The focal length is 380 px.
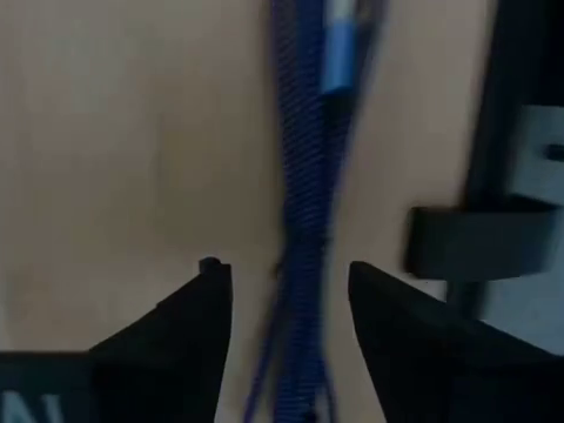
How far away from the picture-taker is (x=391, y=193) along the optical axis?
0.147 meters

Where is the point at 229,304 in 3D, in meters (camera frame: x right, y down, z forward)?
(-0.014, 0.024, 0.098)

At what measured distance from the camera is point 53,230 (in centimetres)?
11.9

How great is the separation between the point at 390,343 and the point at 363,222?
0.070 meters

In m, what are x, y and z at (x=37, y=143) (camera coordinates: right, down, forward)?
(-0.074, -0.020, 0.111)

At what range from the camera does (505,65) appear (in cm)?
14.3

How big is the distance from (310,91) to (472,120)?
0.074 m

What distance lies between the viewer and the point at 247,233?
136 mm

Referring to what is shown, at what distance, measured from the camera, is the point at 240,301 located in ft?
0.471

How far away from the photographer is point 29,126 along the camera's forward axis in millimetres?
109

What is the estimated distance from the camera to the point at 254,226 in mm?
136

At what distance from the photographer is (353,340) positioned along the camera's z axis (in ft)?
0.527

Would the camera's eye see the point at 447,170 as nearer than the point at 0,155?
No

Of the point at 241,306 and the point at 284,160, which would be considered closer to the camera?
the point at 284,160

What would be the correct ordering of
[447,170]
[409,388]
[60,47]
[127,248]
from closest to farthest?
[409,388], [60,47], [127,248], [447,170]

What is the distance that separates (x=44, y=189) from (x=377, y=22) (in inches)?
4.73

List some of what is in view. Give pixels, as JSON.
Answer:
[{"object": "blue cable", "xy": [308, 176]}]

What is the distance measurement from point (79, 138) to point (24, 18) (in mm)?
35
